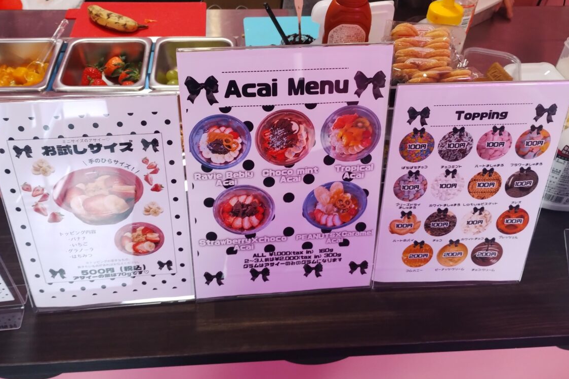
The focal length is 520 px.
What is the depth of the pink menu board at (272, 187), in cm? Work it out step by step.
Endpoints: (284, 46), (284, 293)
True size ≈ 26.5 cm
Size in pixels = 293 - 46 = 247 px
Depth = focal length × true size / size in pixels = 520 × 26.5 / 247 = 55.8 cm
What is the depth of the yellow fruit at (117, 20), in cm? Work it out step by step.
Endpoints: (88, 6), (146, 28)
True size ≈ 12.9 cm
Size in pixels = √((146 - 88)² + (28 - 6)²) = 62 px
Depth = focal length × true size / size in pixels = 520 × 12.9 / 62 = 108.2 cm
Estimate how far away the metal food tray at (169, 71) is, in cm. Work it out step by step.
Endpoints: (154, 45), (234, 45)
True size ≈ 15.2 cm
Size in pixels = 234 - 154 = 80 px
Depth = focal length × true size / size in pixels = 520 × 15.2 / 80 = 98.8 cm
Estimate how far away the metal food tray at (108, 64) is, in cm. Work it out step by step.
Endpoints: (60, 66), (148, 66)
True size ≈ 16.6 cm
Size in pixels = 148 - 60 = 88 px
Depth = focal length × true size / size in pixels = 520 × 16.6 / 88 = 98.1 cm
